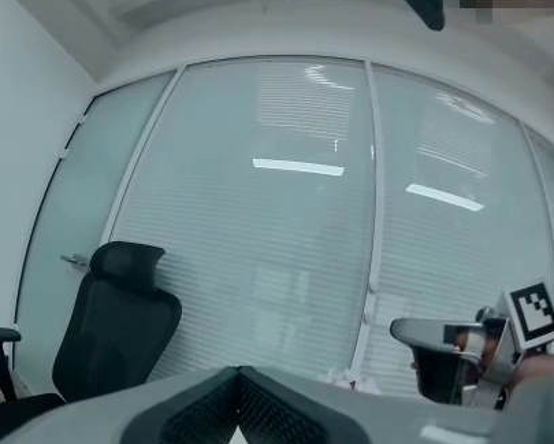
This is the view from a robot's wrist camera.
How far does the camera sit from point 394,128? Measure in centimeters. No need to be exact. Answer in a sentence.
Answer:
The depth of point 394,128 is 89 cm.
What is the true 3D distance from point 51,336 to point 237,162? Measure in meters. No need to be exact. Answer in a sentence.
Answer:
The distance of point 51,336 from point 237,162 is about 1.39 m.
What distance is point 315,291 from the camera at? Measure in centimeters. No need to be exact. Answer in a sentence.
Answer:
Point 315,291 appears at a camera distance of 66 cm.
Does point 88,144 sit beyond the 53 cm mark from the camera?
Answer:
yes
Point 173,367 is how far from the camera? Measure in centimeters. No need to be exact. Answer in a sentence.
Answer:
The camera sees point 173,367 at a depth of 57 cm.
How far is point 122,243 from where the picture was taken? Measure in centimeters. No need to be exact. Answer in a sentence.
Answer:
Point 122,243 lies at roughly 65 cm from the camera.
